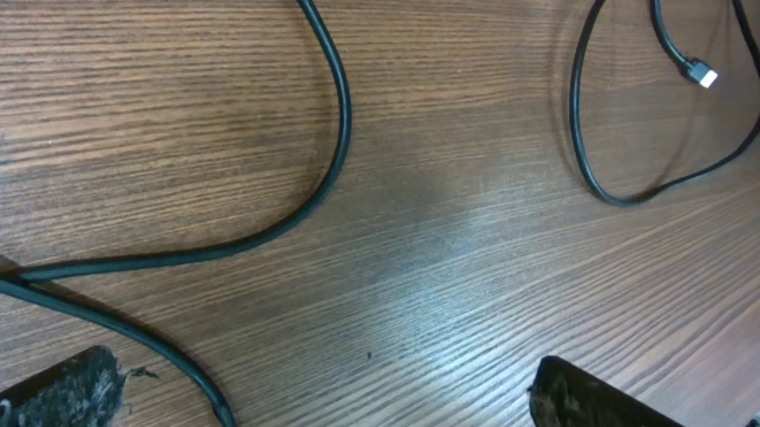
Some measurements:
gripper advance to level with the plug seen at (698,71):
32 cm
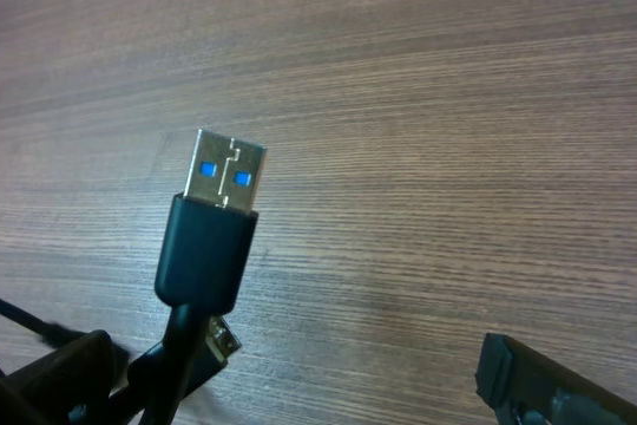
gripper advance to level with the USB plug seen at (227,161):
2 cm
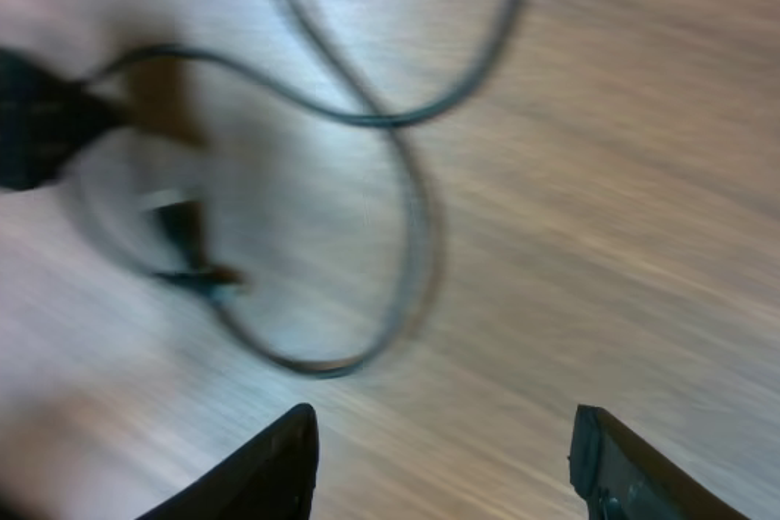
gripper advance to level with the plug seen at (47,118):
17 cm
